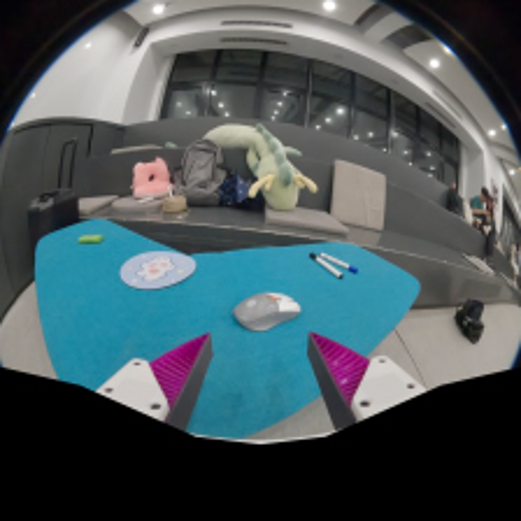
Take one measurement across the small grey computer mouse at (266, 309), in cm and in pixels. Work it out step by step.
True span: about 6.0 cm
Opposite edges: (259, 293), (273, 325)
Apparent span = sqrt((273 - 259)^2 + (325 - 293)^2) = 35 px
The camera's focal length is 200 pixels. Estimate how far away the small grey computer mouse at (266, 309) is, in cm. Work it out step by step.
Depth = focal length * true span / apparent span = 200 * 6.0 / 35 = 34.3 cm
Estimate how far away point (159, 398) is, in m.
0.067
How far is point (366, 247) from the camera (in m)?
0.924
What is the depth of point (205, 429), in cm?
15.7
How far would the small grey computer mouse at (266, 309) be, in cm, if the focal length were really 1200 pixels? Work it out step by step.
Depth = focal length * true span / apparent span = 1200 * 6.0 / 35 = 205.7 cm
